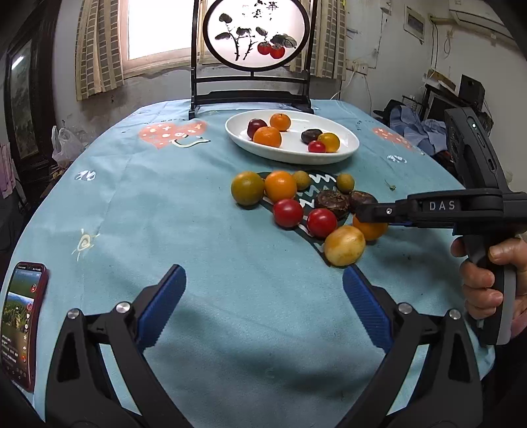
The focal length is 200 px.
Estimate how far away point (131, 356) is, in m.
0.04
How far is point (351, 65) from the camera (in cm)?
100.9
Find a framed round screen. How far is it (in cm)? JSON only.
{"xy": [254, 36], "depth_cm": 41.8}
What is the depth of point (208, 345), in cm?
11.2
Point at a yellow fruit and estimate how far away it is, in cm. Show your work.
Position in the image: (344, 245)
Edges: (328, 262), (360, 230)
Size in the image = sqrt((360 - 328)^2 + (262 - 230)^2) = 45 px
True size ≈ 3.9 cm
Distance from the camera = focal length * true size / size in the image = 200 * 3.9 / 45 = 17.3 cm
